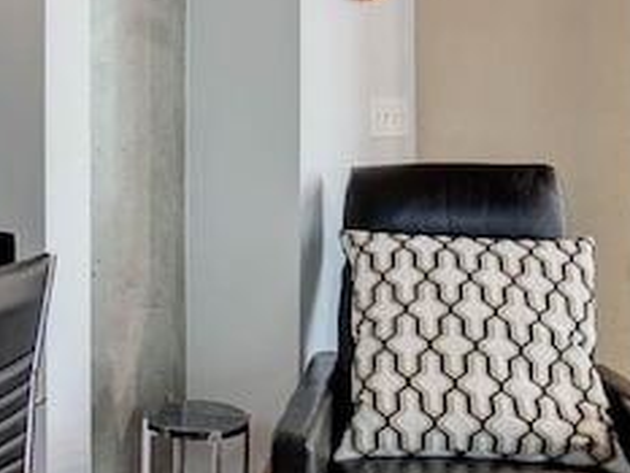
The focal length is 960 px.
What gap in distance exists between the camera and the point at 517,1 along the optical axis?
2756mm

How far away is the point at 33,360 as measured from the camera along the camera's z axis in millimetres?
1688

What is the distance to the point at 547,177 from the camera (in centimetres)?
246

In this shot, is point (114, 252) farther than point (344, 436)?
Yes

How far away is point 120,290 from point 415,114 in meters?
1.05

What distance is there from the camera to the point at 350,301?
2.31m

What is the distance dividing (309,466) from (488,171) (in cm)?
103

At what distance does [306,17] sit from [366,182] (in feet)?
1.50

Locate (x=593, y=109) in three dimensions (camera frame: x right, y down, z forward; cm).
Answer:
(72, -35, 269)

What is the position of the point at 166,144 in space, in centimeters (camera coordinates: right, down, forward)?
(-42, -26, 268)

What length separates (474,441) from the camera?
2070 mm

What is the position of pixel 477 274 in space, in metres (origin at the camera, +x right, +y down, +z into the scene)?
(0.34, 0.07, 2.19)

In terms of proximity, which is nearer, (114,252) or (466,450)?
(466,450)

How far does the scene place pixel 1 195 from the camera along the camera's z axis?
2.10 meters

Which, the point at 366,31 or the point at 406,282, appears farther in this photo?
the point at 366,31

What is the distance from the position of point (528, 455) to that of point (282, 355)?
29.2 inches

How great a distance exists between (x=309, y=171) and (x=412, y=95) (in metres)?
0.58

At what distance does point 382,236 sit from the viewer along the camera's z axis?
7.44 ft

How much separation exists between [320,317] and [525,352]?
659 millimetres

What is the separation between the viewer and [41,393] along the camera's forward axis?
2.07 m

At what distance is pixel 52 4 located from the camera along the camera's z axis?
1977 mm
